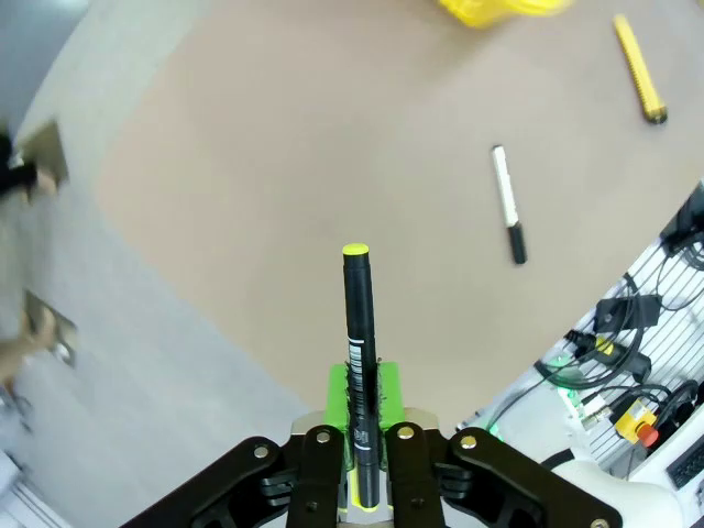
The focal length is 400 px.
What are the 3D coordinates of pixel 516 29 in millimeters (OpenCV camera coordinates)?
(186, -267, 362)

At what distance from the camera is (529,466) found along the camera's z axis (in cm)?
9.2

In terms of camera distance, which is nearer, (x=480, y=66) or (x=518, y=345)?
(x=480, y=66)

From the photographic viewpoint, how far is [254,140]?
42.4 cm

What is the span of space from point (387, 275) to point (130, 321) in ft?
4.818

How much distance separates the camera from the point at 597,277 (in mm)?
438

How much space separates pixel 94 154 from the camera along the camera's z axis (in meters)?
1.317

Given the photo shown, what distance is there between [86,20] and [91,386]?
1737mm

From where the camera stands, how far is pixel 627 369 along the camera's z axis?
0.591m

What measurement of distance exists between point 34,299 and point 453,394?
6.644ft

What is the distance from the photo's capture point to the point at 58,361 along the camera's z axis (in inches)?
65.17

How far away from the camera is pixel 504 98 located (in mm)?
389

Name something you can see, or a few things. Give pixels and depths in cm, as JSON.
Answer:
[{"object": "pen", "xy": [358, 331], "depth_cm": 14.2}]

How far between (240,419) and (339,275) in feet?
4.686

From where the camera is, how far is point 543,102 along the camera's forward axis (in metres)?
0.385

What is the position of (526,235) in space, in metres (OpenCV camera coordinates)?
(0.205, -0.037, 0.432)

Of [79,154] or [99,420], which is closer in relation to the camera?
[79,154]

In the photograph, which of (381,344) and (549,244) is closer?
(549,244)
